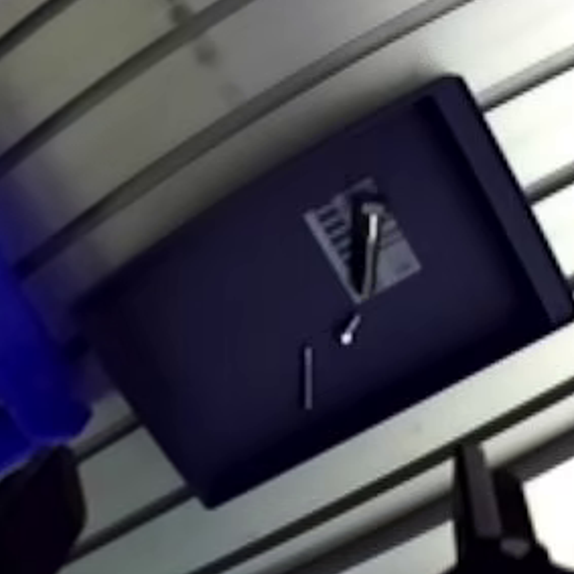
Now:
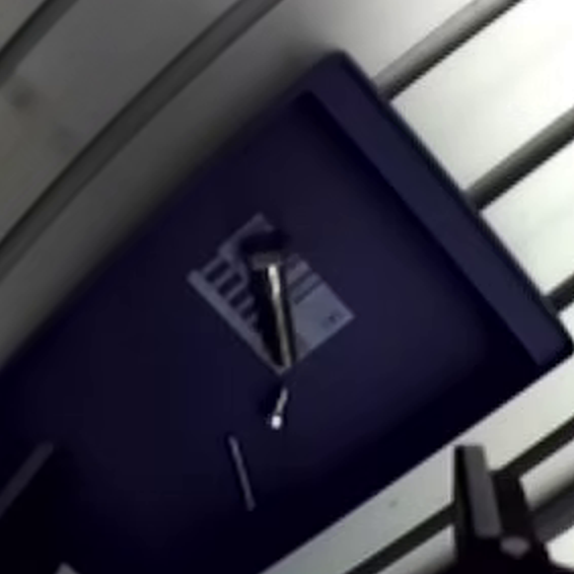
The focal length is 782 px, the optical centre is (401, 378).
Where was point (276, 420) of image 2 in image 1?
[347, 338]
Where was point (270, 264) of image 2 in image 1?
[372, 214]
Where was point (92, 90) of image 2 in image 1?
[263, 61]
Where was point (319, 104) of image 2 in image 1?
[436, 107]
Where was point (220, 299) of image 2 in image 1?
[324, 236]
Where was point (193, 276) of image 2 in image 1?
[308, 215]
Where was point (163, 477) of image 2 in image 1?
[241, 373]
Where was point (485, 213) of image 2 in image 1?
[535, 208]
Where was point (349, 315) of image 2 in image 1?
[418, 266]
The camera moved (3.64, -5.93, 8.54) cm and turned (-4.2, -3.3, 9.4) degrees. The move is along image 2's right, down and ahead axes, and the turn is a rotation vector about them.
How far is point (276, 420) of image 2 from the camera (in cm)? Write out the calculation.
In image 1: (347, 338)
Lens distortion: small
With the camera's turn undone = (347, 338) rotated by (4.2, 3.3, -9.4) degrees = (381, 286)
Disparity in y = 286 - 420 = -134 px
Pixels from centre = 286 - 378 = -92 px
Depth = (focal length · move down - pixels from centre · move ahead) / disparity = (782 · (-5.93) - (-92) · 8.54) / (-134) = (-4637.26 - (-785.68)) / (-134) = -3851.58 / (-134) = 28.7 cm
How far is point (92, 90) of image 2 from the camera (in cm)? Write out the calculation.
In image 1: (263, 61)
Lens distortion: too large to triangulate
Depth by eye ≈ 23.8 cm
